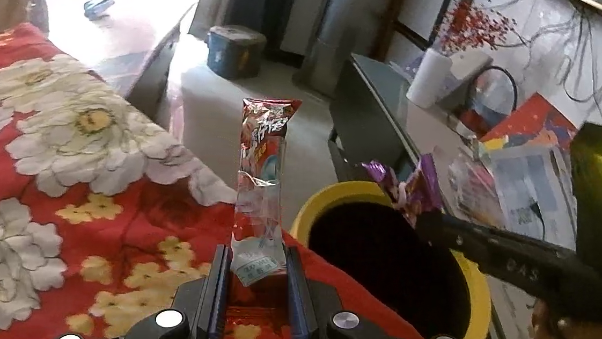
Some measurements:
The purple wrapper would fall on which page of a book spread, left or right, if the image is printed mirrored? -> left
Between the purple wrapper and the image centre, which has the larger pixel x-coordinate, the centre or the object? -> the object
